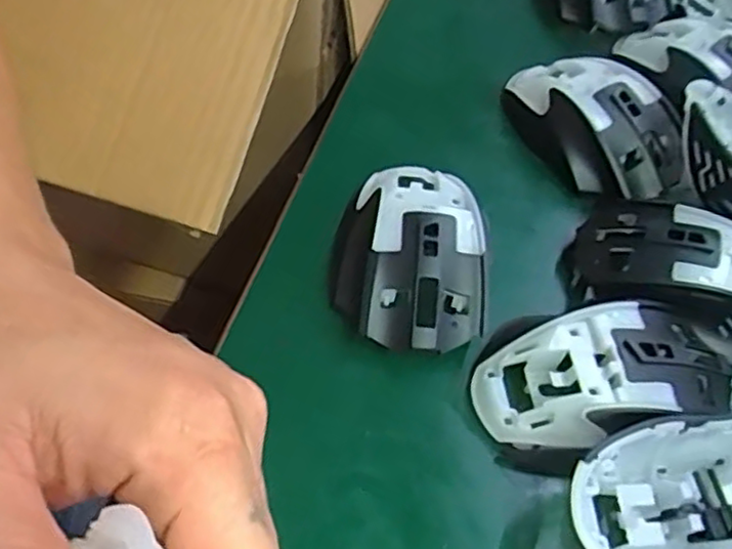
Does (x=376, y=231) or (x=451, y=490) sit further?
(x=376, y=231)

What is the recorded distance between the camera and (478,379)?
31.9 cm

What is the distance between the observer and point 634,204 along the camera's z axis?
0.365 metres

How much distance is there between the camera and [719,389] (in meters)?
0.316

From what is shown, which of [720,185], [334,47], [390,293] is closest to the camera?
[390,293]

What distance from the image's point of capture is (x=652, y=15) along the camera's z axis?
45.6cm

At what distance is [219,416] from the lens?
156 mm

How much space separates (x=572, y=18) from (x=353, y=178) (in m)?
0.187

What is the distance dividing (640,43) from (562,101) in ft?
0.316

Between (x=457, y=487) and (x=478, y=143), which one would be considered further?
(x=478, y=143)

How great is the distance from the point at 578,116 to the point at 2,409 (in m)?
0.334

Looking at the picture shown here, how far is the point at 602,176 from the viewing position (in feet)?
1.273

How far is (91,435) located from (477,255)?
216 mm

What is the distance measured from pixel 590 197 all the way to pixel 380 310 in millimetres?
147

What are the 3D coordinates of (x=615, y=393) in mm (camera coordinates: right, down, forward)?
(104, 50, 292)

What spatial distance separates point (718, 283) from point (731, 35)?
183 millimetres

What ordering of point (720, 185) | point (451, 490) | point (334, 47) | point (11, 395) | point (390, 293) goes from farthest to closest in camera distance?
point (334, 47), point (720, 185), point (390, 293), point (451, 490), point (11, 395)

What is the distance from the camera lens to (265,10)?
388 mm

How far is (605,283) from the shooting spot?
34.1 centimetres

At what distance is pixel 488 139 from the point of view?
41.5 centimetres

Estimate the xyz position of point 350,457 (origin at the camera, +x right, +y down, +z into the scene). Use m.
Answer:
(-0.007, 0.079, 0.299)

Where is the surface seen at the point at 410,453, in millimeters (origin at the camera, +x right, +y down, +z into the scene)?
(19, 77, 301)

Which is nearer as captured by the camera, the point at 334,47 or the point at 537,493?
the point at 537,493
